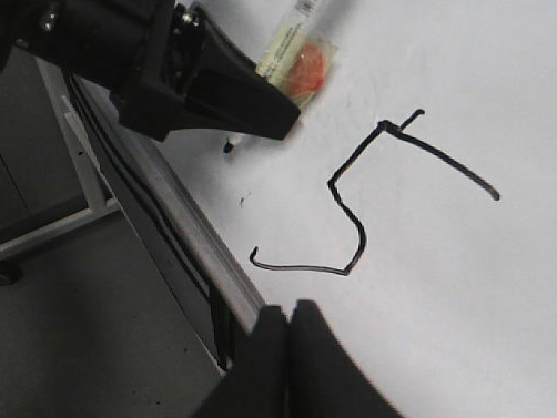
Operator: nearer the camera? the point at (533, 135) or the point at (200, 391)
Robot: the point at (533, 135)
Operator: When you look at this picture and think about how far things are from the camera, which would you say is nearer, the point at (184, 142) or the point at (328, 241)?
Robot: the point at (328, 241)
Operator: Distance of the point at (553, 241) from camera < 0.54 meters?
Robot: yes
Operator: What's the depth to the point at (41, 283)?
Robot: ~1.281 meters
